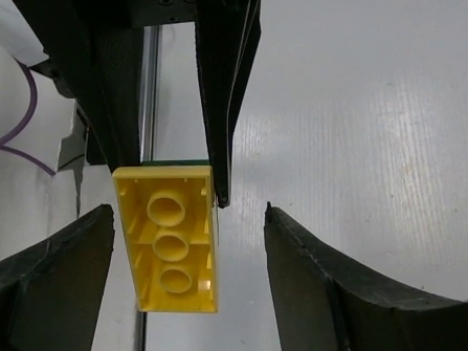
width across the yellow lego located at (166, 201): 1.3 inches
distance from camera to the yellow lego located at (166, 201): 5.5 inches
